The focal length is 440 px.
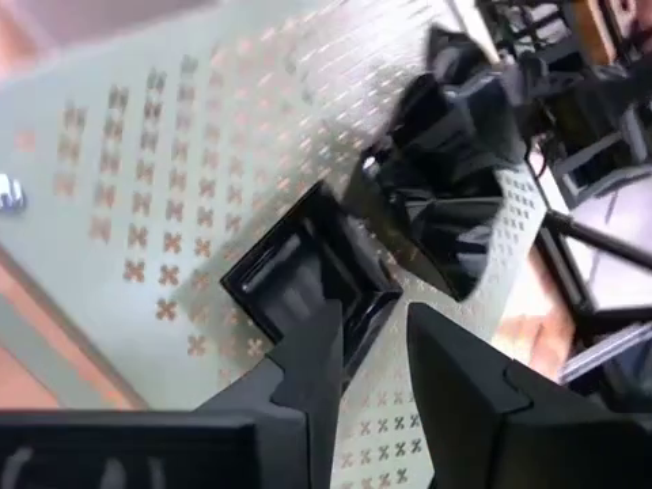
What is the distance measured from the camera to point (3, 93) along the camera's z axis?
0.396 feet

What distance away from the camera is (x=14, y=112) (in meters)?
0.122

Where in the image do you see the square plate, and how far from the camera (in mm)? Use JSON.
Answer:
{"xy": [299, 265], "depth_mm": 166}

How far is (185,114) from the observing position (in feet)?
0.515

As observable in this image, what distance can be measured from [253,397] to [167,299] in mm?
91

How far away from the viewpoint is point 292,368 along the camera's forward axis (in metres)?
0.069

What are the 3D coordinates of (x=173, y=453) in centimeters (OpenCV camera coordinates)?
(-1.2, 1.7, 3.5)

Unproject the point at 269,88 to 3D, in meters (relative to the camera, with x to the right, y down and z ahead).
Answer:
(-0.023, -0.065, 0.185)

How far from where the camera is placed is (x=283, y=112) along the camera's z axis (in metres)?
0.188

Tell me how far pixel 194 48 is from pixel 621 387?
2.935ft

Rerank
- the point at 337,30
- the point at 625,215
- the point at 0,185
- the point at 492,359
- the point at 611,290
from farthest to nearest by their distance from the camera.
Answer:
the point at 625,215
the point at 611,290
the point at 337,30
the point at 0,185
the point at 492,359

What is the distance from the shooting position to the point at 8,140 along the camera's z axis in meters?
0.119

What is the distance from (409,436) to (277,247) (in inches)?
4.35

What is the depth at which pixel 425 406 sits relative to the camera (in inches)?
3.51

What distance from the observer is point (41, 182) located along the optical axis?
0.123 m

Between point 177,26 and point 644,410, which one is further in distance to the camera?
point 644,410

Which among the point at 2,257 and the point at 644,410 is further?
the point at 644,410

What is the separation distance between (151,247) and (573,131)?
59.8 cm
